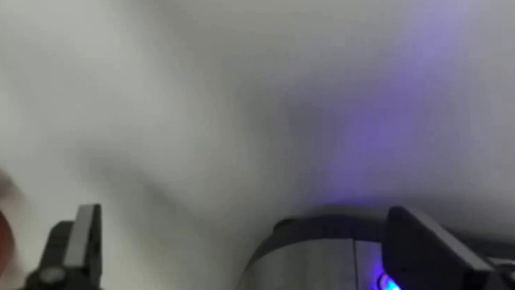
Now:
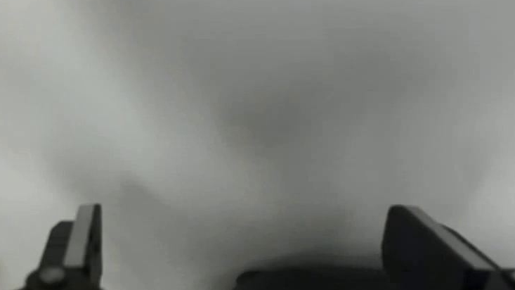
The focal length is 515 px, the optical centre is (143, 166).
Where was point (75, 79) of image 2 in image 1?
[120, 5]
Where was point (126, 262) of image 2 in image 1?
[155, 210]
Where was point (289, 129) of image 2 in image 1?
[334, 66]
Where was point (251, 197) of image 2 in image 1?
[288, 143]
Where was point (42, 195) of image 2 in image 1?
[77, 132]
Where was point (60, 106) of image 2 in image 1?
[103, 34]
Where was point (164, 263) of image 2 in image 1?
[193, 214]
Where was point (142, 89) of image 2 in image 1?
[186, 17]
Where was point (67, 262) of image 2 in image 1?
on the gripper
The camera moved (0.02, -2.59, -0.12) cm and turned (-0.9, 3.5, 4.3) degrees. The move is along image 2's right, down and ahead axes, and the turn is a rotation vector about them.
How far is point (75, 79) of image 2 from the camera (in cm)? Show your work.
In image 1: (120, 5)
Lens distortion: small
Without the rotation = (120, 5) rotated by (0.9, -3.5, -4.3) degrees = (76, -1)
Disparity in y = -1 - 79 = -80 px
Pixels from centre = -1 - 166 = -167 px
Depth = (focal length · move down - pixels from centre · move ahead) / disparity = (515 · (-2.59) - (-167) · (-0.12)) / (-80) = (-1333.85 - 20.04) / (-80) = -1353.89 / (-80) = 16.9 cm
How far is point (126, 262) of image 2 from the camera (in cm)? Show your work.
In image 1: (155, 210)
Lens distortion: small
Without the rotation = (155, 210) rotated by (0.9, -3.5, -4.3) degrees = (127, 202)
Disparity in y = 202 - 262 = -60 px
Pixels from centre = 202 - 166 = 36 px
Depth = (focal length · move down - pixels from centre · move ahead) / disparity = (515 · (-2.59) - 36 · (-0.12)) / (-60) = (-1333.85 - (-4.32)) / (-60) = -1329.53 / (-60) = 22.2 cm
